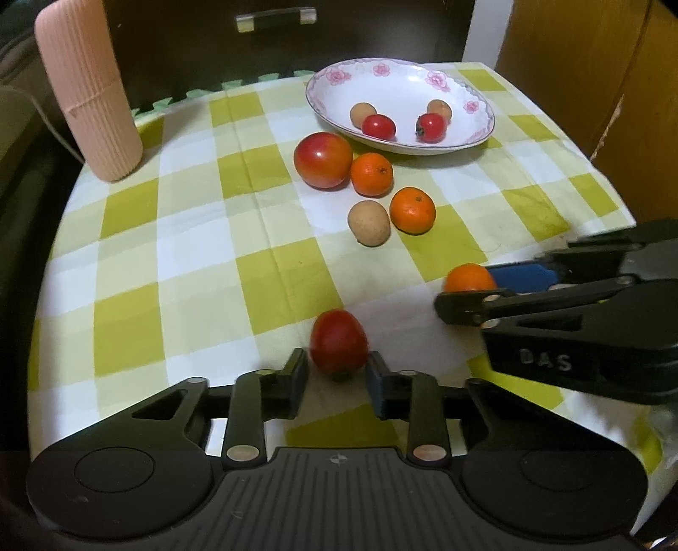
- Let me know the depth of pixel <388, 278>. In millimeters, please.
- 201 mm
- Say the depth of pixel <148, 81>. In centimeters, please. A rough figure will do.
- 28 cm
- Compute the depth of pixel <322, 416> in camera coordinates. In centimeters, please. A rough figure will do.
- 16 cm
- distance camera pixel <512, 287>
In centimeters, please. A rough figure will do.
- 17 cm
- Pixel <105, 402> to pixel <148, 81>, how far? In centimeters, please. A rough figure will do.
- 36 cm
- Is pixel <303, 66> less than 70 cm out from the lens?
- Yes
